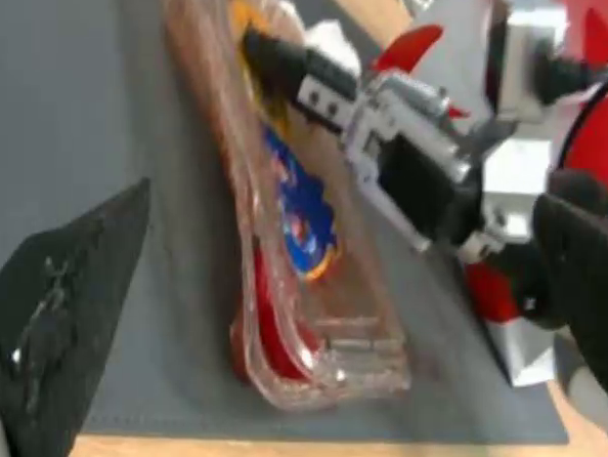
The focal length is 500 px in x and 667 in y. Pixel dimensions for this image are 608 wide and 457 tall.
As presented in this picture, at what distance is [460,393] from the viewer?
1.204 feet

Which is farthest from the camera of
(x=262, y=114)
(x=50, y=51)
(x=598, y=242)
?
(x=262, y=114)

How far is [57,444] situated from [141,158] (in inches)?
5.45

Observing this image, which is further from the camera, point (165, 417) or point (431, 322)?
point (431, 322)

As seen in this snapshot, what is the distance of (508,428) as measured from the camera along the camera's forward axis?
41.4 cm

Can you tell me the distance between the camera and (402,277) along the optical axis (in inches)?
14.61

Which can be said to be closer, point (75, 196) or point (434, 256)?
point (75, 196)

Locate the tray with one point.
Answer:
(302, 249)

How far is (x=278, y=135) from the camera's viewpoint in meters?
0.240

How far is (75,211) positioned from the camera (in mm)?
177

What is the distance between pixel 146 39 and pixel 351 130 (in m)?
0.111

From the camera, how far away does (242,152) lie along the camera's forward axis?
0.208 meters

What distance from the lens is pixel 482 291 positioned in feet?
1.463

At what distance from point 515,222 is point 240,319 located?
0.130 m

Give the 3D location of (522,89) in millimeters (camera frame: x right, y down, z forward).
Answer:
(98, -47, 223)

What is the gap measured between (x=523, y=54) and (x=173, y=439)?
185mm

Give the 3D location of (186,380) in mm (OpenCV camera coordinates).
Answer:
(-43, 42, 184)

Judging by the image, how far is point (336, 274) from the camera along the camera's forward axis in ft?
0.759
